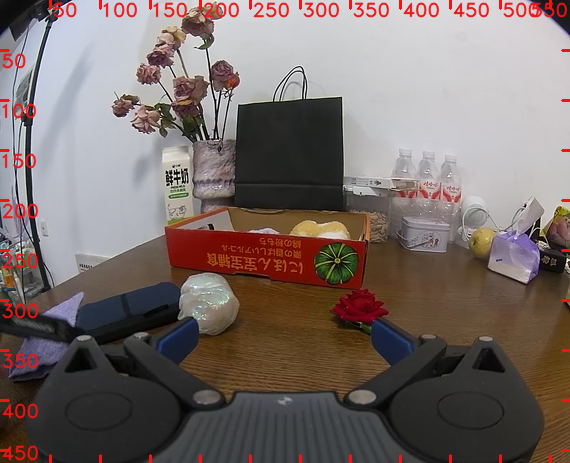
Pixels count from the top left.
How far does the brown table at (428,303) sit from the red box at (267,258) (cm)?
23.2cm.
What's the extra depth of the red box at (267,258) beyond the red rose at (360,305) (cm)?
12.4cm.
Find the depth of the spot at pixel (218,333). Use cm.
25.9cm.
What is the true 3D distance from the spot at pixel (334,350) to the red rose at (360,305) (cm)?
5.2cm.
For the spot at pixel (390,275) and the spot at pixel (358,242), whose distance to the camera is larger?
The spot at pixel (390,275).
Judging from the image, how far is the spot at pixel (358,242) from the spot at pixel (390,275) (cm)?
11.7cm.
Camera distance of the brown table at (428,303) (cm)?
31.1cm.
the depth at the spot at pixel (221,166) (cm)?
60.3cm.
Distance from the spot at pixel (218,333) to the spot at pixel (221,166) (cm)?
46.4cm.
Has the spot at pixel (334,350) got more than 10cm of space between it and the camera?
Yes.
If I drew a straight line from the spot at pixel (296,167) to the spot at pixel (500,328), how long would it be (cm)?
49.6cm.
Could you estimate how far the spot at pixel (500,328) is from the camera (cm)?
23.5cm.
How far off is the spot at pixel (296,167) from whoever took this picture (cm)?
56.4cm.
